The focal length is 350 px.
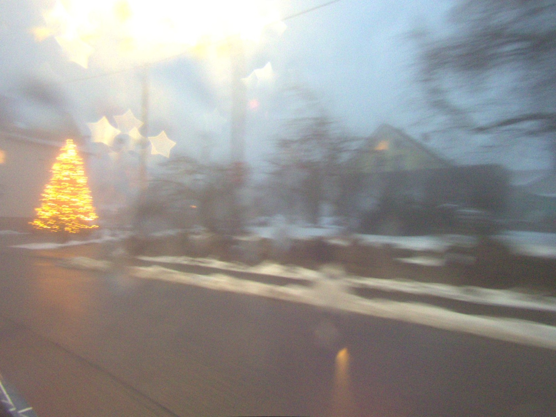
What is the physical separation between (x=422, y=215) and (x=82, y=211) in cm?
1724

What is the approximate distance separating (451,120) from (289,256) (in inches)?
236

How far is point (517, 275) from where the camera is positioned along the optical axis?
565cm

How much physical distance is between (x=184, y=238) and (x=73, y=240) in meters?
9.10

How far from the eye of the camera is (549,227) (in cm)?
616

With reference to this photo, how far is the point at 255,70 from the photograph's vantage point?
1162mm

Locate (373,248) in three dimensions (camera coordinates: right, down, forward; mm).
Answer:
(1956, 796, 7172)

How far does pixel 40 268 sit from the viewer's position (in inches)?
369

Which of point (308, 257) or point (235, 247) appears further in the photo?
point (235, 247)

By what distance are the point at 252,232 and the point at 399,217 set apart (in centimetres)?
579

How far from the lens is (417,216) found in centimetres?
1276

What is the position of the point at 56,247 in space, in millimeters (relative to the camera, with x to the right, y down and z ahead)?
(-10306, 1757, 15931)

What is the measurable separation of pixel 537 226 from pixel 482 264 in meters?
1.46

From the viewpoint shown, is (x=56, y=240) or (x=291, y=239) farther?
(x=56, y=240)

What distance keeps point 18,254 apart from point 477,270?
1516 centimetres

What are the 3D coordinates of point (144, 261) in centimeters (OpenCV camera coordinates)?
(-424, 164, 1097)

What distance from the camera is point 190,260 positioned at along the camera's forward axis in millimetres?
10483

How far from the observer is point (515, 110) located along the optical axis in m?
9.61

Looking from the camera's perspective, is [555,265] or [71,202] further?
[71,202]

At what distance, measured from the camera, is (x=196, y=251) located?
10587mm

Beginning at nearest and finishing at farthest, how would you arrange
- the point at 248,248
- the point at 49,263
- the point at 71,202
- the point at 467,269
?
the point at 467,269, the point at 248,248, the point at 49,263, the point at 71,202

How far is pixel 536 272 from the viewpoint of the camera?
219 inches

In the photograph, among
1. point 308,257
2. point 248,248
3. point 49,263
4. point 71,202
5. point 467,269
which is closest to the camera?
point 467,269
